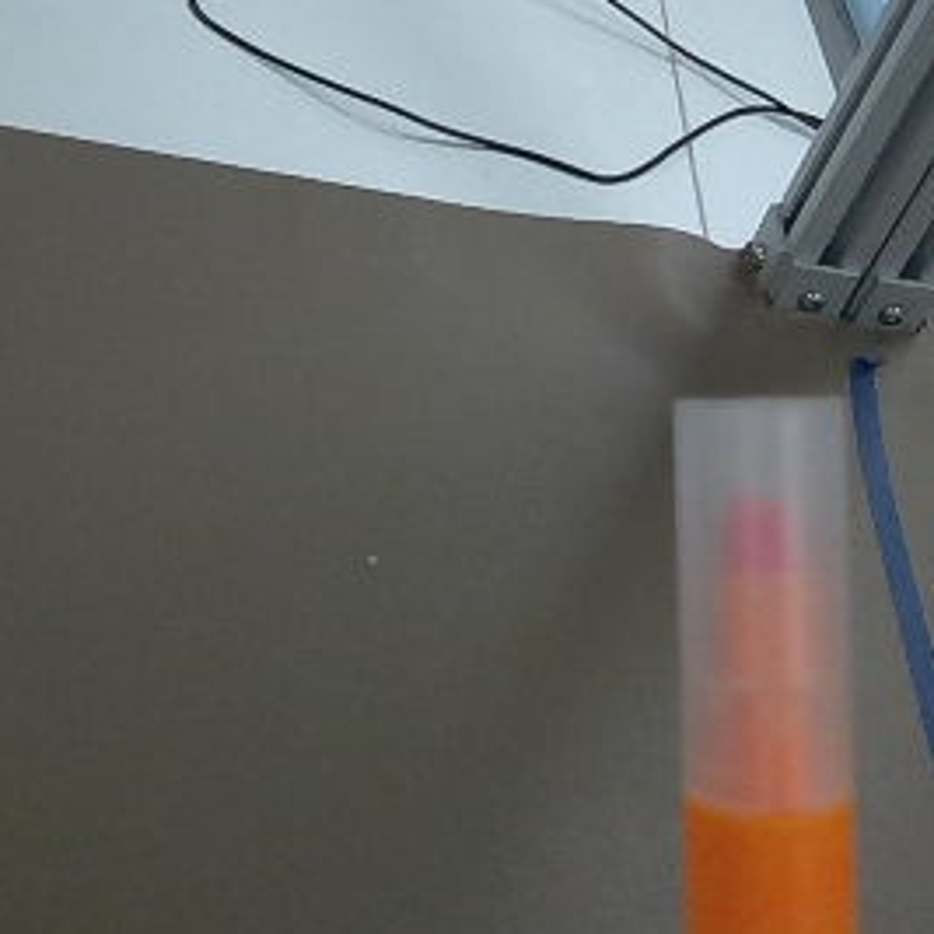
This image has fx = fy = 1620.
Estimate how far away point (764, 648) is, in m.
0.14
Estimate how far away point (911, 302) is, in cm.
58.7
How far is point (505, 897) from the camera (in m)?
0.40
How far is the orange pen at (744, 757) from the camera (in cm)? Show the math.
True span: about 1.4 cm
Opposite edges: (688, 759), (849, 756)
Apparent span = sqrt((849 - 688)^2 + (759 - 756)^2) = 161 px
Distance = focal length * true span / apparent span = 1620 * 1.4 / 161 = 14.1 cm
